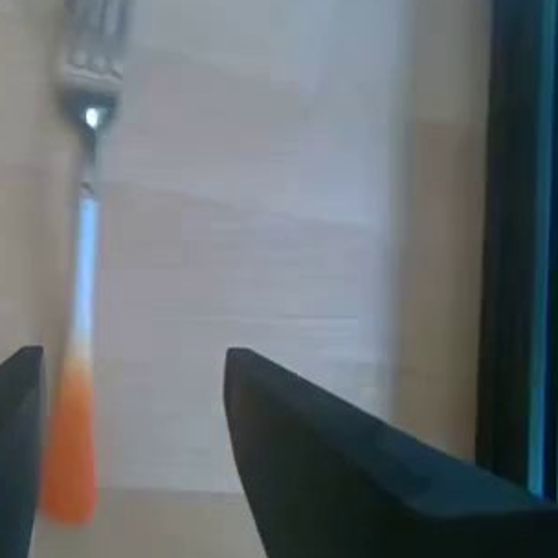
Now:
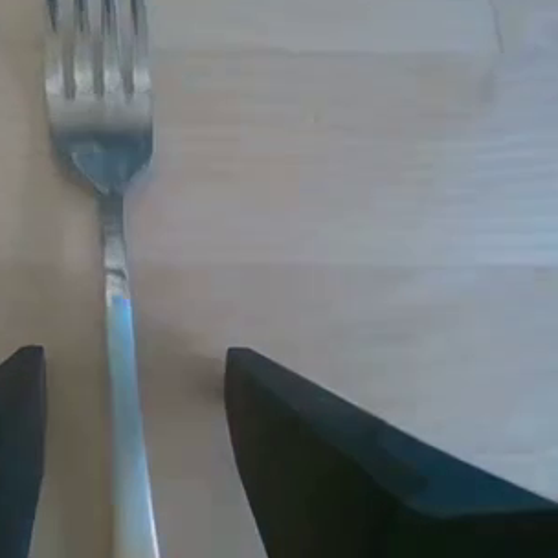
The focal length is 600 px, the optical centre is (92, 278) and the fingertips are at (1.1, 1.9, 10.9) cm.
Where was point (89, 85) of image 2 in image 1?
[84, 61]
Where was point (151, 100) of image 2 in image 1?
[122, 81]
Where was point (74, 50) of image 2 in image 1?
[80, 34]
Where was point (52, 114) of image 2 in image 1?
[59, 73]
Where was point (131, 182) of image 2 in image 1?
[104, 128]
